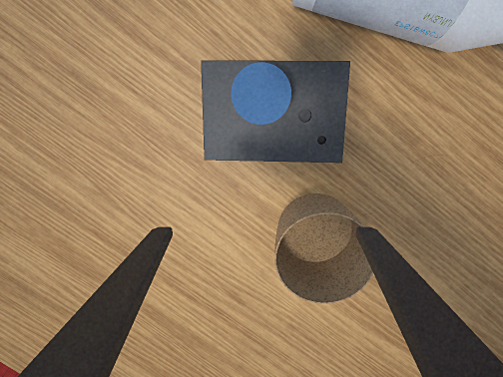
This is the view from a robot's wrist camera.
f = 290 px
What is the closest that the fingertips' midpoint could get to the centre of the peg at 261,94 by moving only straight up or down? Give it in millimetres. 49 mm
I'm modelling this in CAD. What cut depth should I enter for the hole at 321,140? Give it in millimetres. 9 mm
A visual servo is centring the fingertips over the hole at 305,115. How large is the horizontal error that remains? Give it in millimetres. 43 mm
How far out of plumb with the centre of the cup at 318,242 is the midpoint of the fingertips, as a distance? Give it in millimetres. 88 mm
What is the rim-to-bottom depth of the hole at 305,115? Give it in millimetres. 5 mm
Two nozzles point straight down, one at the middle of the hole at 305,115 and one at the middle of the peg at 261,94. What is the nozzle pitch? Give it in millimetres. 36 mm
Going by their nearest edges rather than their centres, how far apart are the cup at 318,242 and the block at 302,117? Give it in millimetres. 33 mm
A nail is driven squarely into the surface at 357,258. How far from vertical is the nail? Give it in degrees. 86°
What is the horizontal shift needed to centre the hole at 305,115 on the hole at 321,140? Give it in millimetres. 24 mm
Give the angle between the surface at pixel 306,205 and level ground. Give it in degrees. 87°
